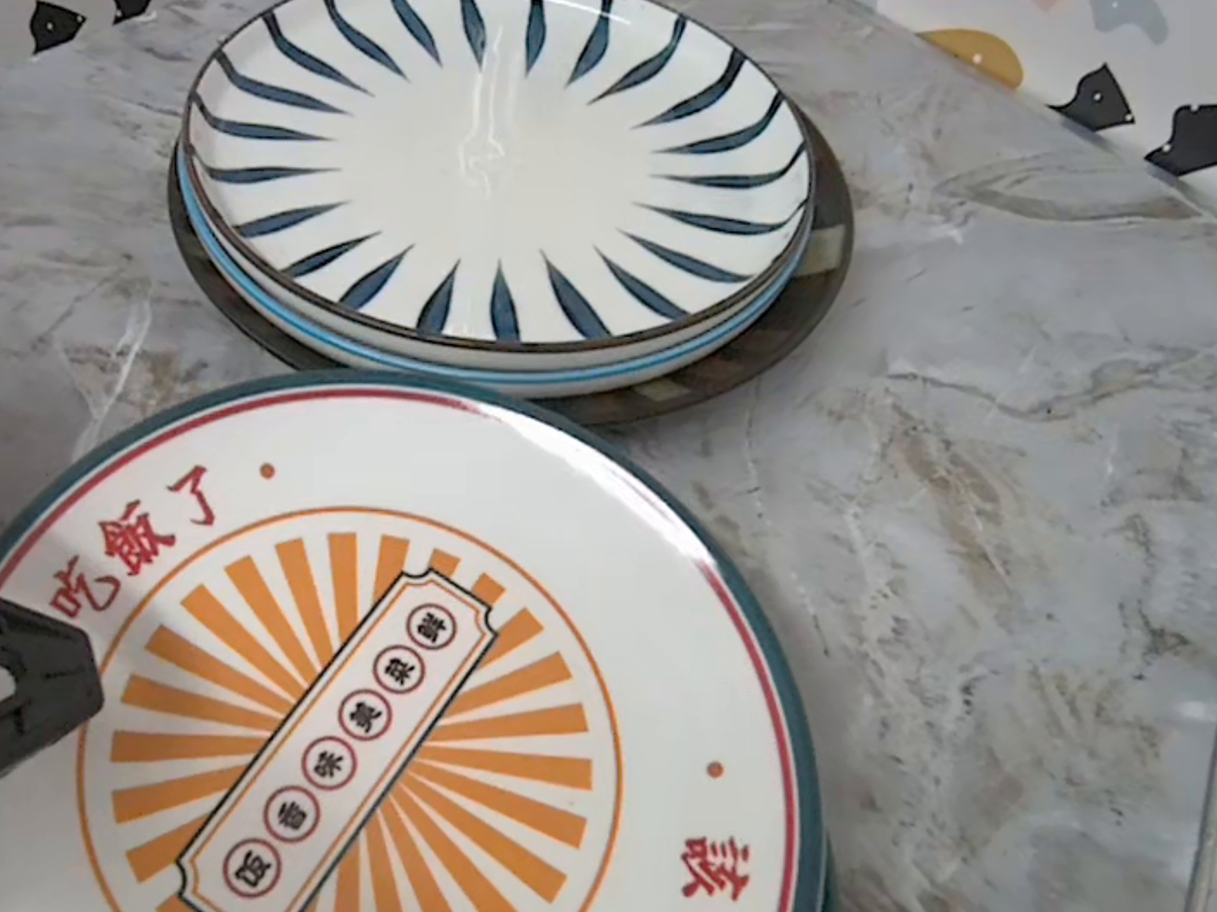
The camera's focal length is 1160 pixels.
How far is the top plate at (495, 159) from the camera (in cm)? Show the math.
True size ≈ 20.2 cm
Edges: (187, 122), (811, 198)
Apparent size = √((811 - 187)² + (198 - 122)²) = 629 px
Distance = focal length · true size / apparent size = 1160 · 20.2 / 629 = 37.3 cm
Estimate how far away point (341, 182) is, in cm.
37.4
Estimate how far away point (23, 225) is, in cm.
40.3
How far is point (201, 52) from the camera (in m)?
0.47
